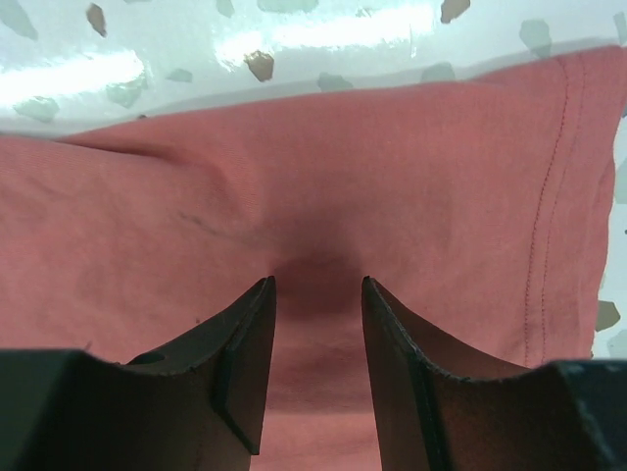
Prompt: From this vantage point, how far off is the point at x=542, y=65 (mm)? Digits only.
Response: 132

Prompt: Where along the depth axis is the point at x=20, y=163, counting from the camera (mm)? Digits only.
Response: 127

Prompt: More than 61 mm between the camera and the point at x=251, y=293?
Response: Yes

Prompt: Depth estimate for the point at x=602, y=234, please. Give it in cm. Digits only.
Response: 15.8

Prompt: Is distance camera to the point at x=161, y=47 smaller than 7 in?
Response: Yes

